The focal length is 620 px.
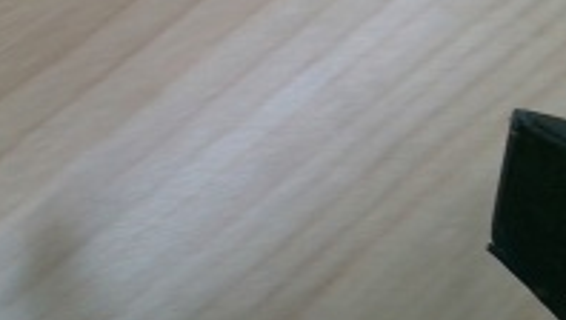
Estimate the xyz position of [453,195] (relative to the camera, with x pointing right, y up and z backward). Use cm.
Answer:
(3.3, -0.7, -13.4)

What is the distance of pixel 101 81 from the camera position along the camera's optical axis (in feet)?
0.424

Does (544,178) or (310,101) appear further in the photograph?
(310,101)

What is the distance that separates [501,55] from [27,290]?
0.111 metres

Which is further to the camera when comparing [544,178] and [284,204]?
[284,204]

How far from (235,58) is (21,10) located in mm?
50

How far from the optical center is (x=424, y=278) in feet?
0.420

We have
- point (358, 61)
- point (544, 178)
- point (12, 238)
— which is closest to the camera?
point (544, 178)

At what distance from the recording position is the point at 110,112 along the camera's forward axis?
12.8 cm

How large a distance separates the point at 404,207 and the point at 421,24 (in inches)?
1.64

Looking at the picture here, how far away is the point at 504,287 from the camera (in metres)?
0.130

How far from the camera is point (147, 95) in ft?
0.427

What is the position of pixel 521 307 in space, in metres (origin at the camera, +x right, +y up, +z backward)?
(0.044, -0.027, -0.129)

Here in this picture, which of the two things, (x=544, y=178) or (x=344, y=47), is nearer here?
(x=544, y=178)

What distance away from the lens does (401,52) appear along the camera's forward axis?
0.141 meters

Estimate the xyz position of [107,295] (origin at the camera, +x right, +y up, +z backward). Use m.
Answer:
(-0.034, -0.026, -0.118)

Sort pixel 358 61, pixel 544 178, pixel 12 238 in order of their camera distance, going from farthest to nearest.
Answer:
pixel 358 61 > pixel 12 238 > pixel 544 178

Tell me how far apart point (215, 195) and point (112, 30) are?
0.144 feet

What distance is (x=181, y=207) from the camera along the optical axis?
0.410 feet

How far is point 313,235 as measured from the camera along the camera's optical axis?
127mm

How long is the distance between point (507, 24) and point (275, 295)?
7.9 centimetres

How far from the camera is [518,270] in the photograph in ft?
0.326
